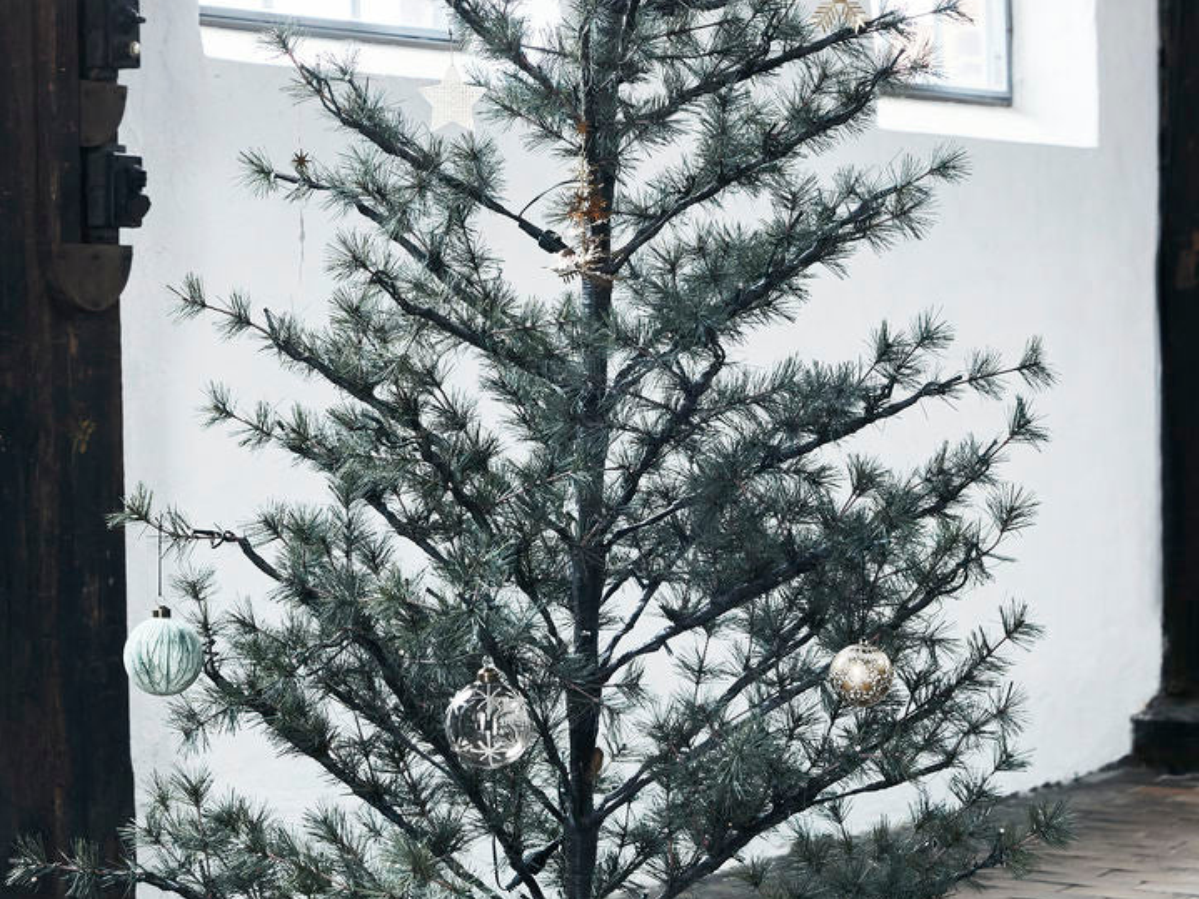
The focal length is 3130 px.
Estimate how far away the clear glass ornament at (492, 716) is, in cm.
317.8
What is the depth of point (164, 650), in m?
3.88
